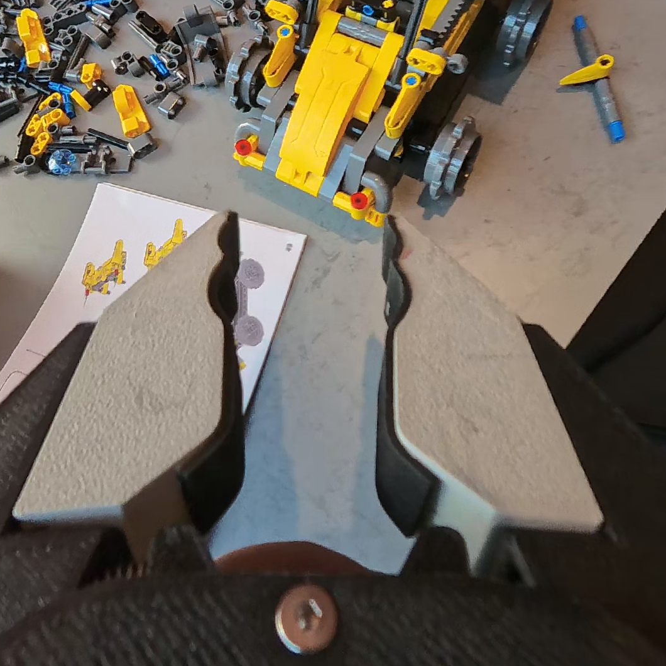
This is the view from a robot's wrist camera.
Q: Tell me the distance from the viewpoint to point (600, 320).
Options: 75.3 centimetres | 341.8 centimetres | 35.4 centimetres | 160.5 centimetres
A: 35.4 centimetres
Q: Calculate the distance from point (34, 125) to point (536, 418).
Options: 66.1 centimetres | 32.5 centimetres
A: 32.5 centimetres
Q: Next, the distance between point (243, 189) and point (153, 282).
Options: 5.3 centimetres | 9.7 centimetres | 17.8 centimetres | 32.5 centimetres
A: 17.8 centimetres
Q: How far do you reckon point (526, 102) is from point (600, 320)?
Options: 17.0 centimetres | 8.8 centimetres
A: 17.0 centimetres
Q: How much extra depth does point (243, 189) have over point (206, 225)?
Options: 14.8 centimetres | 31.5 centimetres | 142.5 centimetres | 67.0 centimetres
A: 14.8 centimetres
